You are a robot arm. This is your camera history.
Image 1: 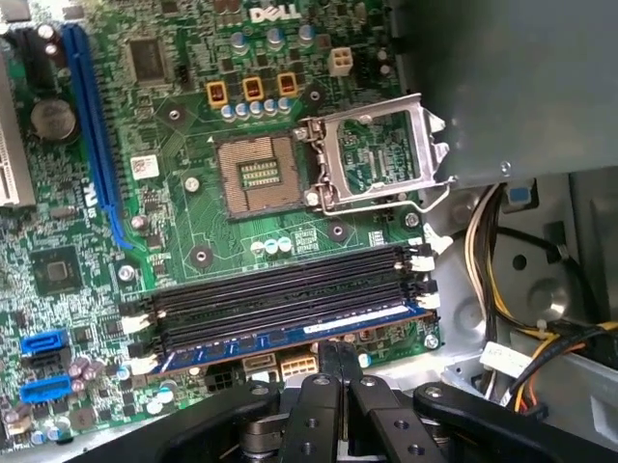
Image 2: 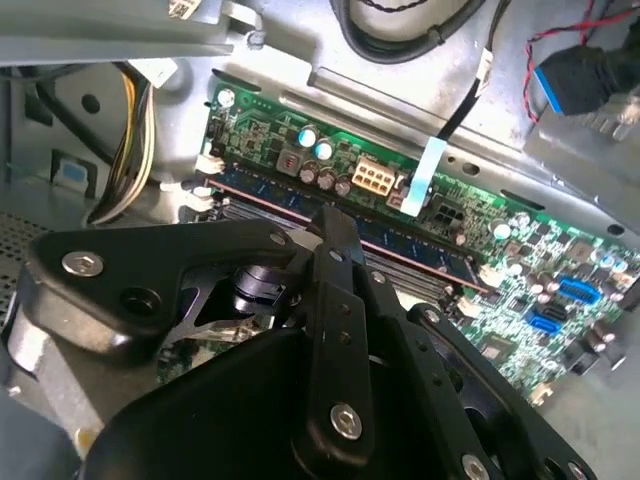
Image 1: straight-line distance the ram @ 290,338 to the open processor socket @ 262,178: 8.4 cm.
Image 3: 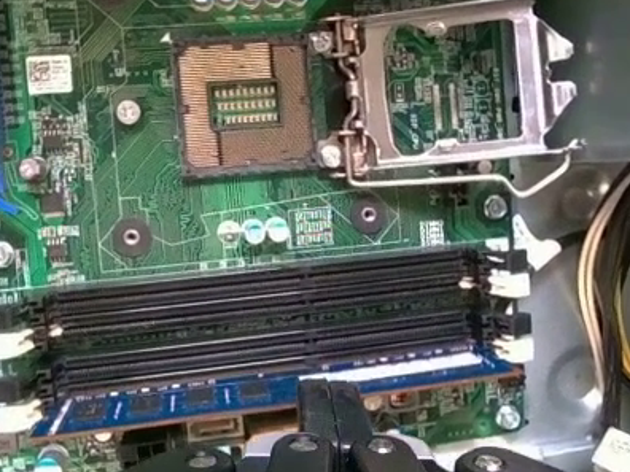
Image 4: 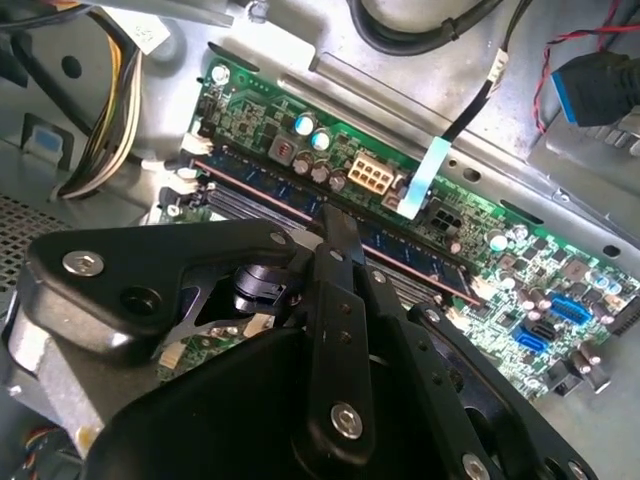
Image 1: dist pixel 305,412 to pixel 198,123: 15.8 cm.
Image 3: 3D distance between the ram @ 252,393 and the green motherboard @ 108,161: 8.1 cm.
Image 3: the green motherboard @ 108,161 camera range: 18.7 cm.
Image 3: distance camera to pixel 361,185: 19.6 cm.
